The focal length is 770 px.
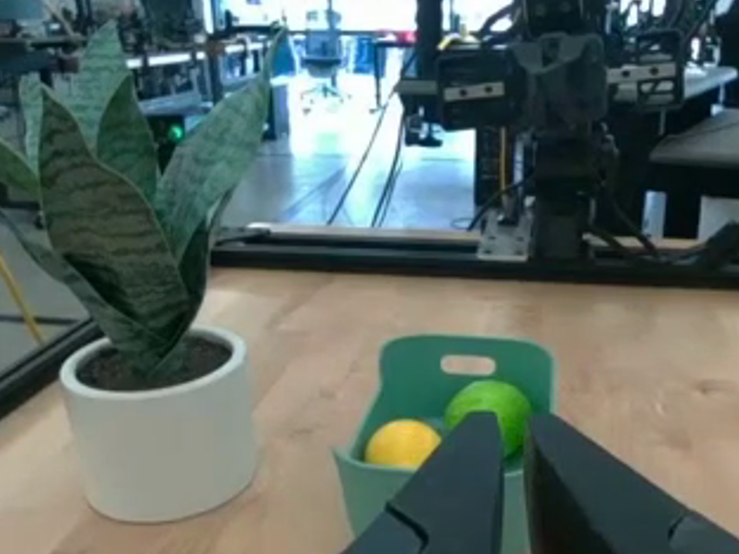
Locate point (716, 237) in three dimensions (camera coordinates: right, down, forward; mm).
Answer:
(335, -38, 713)

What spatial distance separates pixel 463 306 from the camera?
68.8cm

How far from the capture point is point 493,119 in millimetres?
594

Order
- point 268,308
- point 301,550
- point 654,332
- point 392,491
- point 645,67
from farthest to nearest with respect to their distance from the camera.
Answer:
point 268,308 > point 654,332 > point 645,67 > point 301,550 > point 392,491

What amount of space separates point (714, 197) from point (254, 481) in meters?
0.84

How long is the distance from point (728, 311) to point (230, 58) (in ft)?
13.70

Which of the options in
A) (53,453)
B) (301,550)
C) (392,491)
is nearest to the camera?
(392,491)

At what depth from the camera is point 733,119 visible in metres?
1.28

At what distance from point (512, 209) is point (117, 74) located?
553 mm

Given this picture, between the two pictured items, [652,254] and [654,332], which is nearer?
[654,332]

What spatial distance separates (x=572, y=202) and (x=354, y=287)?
227 mm

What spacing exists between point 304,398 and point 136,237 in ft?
0.69

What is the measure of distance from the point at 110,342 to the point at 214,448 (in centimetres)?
8.0

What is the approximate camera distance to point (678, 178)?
3.458 ft

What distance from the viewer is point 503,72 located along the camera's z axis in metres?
0.58

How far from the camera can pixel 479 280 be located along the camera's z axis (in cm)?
75.7

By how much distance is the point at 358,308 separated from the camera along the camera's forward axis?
690 millimetres

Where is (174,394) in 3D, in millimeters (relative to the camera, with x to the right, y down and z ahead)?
(-95, 58, 385)

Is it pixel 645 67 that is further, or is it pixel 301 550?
pixel 645 67

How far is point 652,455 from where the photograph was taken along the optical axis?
44.1cm

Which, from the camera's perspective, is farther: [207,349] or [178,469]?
[207,349]

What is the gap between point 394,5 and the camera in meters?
4.35

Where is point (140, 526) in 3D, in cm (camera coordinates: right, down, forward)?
(-11.7, 13.0, 40.3)
